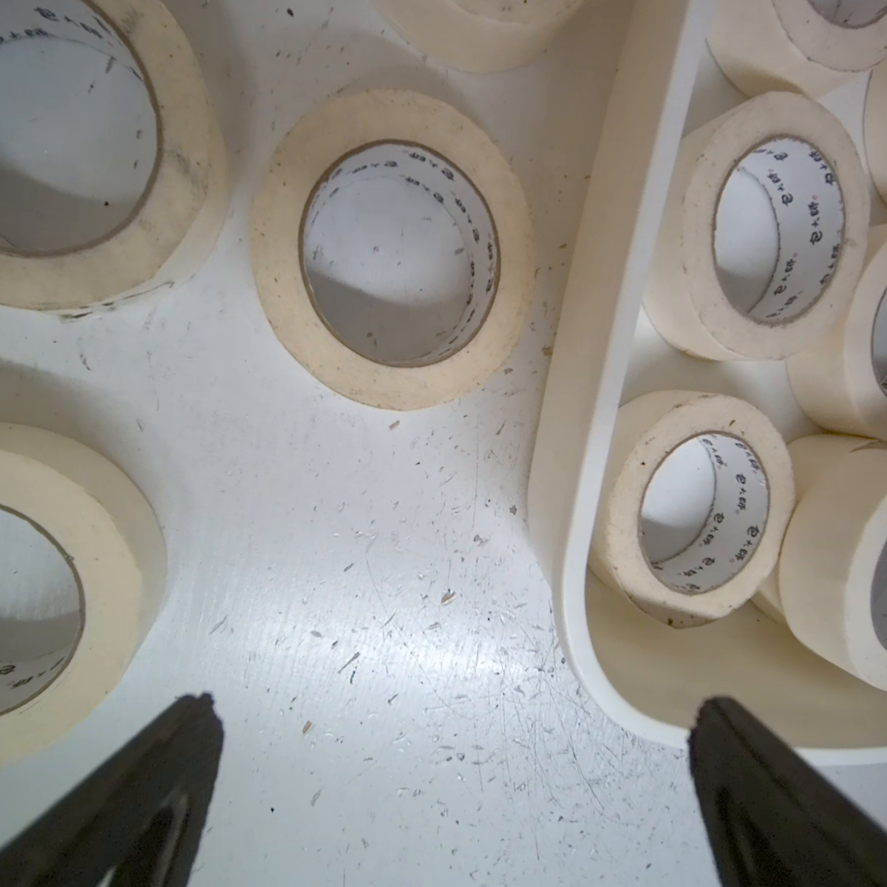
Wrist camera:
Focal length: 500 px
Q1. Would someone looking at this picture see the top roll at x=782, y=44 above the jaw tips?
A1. yes

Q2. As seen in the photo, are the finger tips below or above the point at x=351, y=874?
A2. above

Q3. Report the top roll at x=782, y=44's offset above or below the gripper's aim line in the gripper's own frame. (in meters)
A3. 0.138 up

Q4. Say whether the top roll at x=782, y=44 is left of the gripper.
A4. no

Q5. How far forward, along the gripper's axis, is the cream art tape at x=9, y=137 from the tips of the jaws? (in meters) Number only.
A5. 0.149

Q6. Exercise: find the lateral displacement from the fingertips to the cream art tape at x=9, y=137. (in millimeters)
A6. 166 left

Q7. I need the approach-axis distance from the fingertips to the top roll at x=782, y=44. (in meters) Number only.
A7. 0.218

